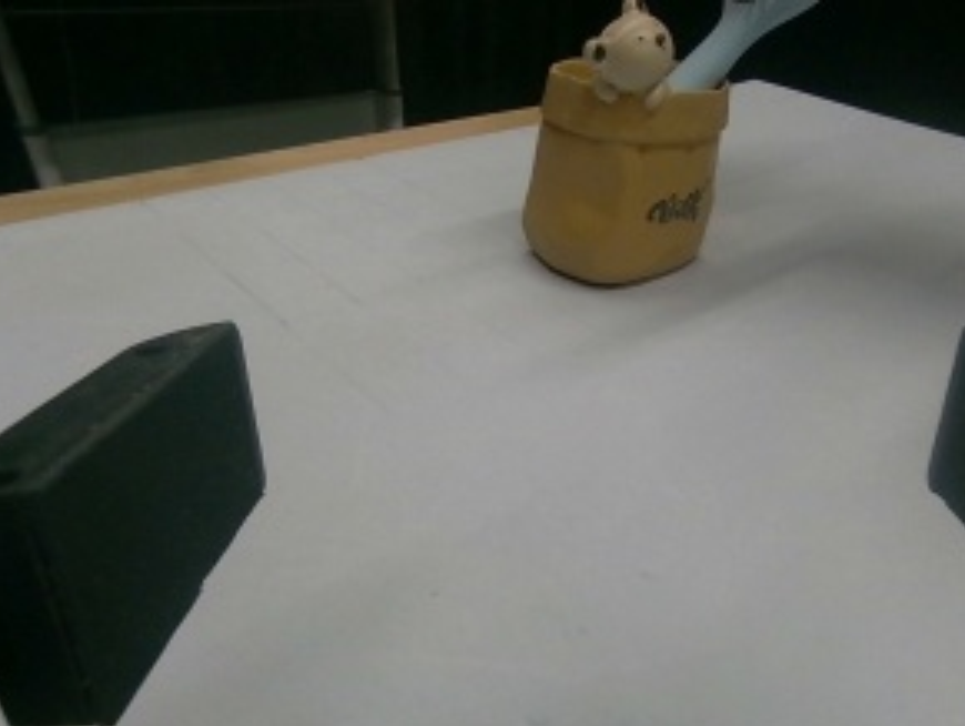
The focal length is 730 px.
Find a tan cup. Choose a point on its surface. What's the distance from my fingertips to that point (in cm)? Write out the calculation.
Where the fingertips would meet: at (592, 369), depth ≈ 10.8 cm
Tan cup: at (620, 198), depth ≈ 28.2 cm
Forward = object depth - fingertip depth = 28.2 - 10.8 = 17.4 cm
Right of the fingertips ≈ 1.9 cm
Down from the fingertips ≈ -7.5 cm
Straight-line distance = √(forward² + right² + down²) = √(17.4² + 1.9² + (-7.5)²) = 19.0 cm
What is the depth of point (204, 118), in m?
1.560
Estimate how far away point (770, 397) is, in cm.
24.9
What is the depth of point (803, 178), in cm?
44.3
